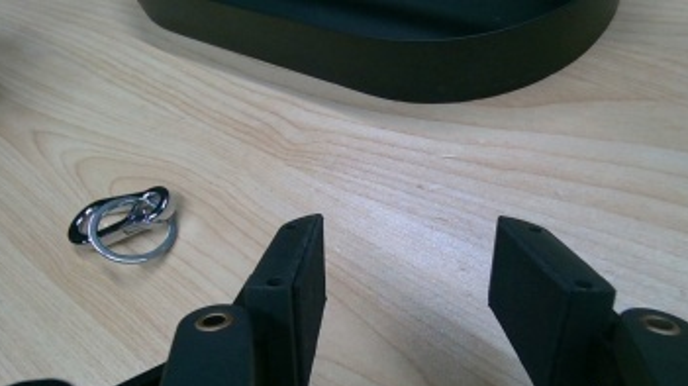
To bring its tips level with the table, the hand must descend 28 millimeters.
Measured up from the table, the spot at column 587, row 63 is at 0 millimeters.
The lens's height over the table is 128 millimeters.
